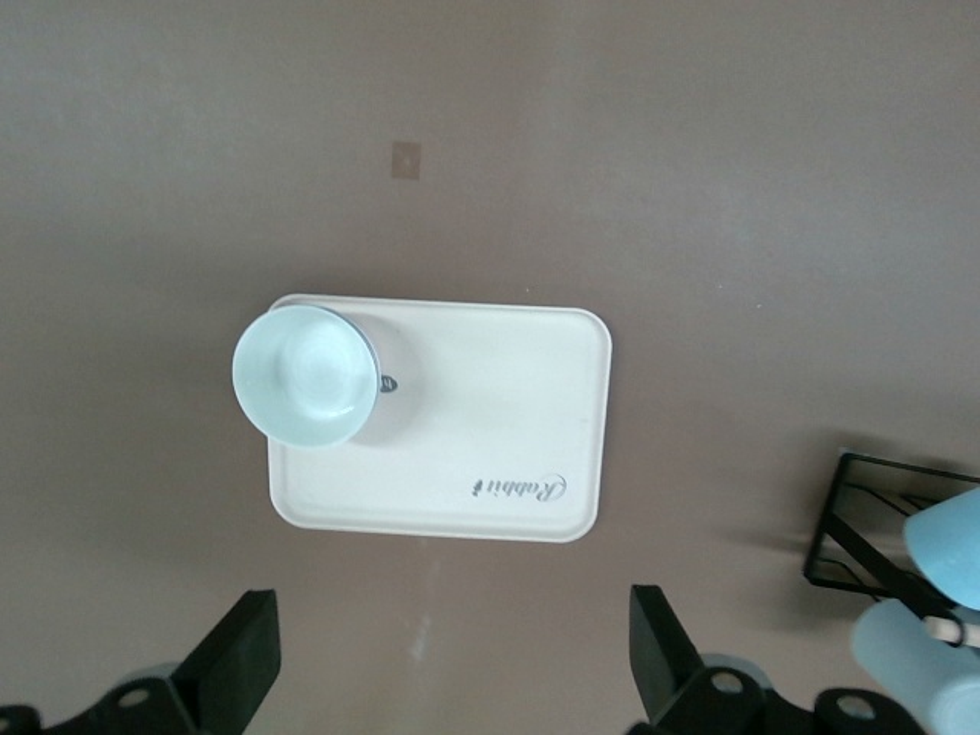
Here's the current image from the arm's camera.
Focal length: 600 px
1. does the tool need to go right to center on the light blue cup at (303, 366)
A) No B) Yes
A
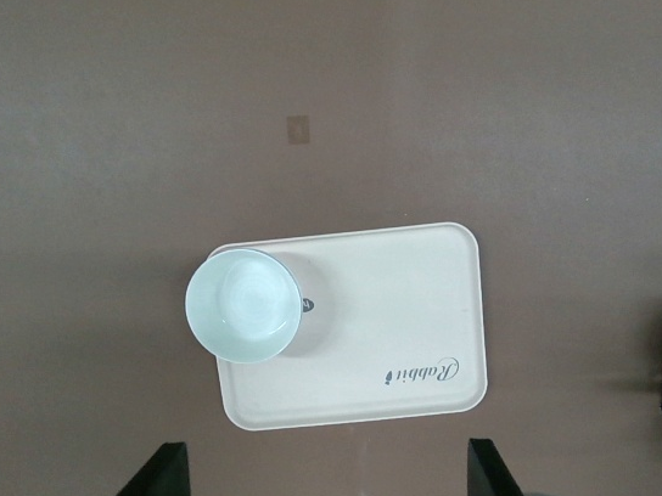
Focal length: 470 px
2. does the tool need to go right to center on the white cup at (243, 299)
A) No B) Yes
A
